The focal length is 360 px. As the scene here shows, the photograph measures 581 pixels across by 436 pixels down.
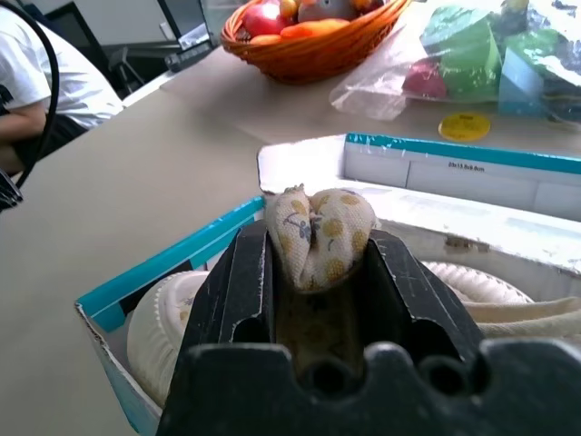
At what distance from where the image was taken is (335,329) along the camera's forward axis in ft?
0.272

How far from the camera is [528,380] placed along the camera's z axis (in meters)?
0.056

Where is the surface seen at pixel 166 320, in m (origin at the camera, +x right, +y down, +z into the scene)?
(-0.048, 0.041, 0.143)

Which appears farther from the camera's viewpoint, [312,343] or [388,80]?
[388,80]

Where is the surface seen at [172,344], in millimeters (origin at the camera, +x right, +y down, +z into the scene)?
(-43, 48, 135)

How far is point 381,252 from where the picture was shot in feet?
0.249

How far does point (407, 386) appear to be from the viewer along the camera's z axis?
0.182ft

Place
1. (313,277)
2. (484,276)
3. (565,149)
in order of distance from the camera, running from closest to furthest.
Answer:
1. (313,277)
2. (484,276)
3. (565,149)

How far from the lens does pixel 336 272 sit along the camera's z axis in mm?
79

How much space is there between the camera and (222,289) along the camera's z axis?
0.067 m

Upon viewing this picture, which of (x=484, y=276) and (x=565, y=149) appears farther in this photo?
(x=565, y=149)

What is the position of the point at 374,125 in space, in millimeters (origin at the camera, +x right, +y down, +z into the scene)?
(86, -88, 345)

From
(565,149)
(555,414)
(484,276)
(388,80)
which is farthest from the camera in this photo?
(388,80)

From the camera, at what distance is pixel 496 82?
271mm

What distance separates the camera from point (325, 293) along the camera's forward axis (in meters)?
0.085

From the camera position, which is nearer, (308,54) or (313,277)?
(313,277)

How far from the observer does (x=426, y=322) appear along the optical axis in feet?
0.202

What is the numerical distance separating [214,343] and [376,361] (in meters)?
0.028

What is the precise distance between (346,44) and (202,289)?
0.374m

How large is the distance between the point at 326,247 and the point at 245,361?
1.21 inches

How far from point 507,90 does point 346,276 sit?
0.874 ft

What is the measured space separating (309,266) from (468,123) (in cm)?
25.8
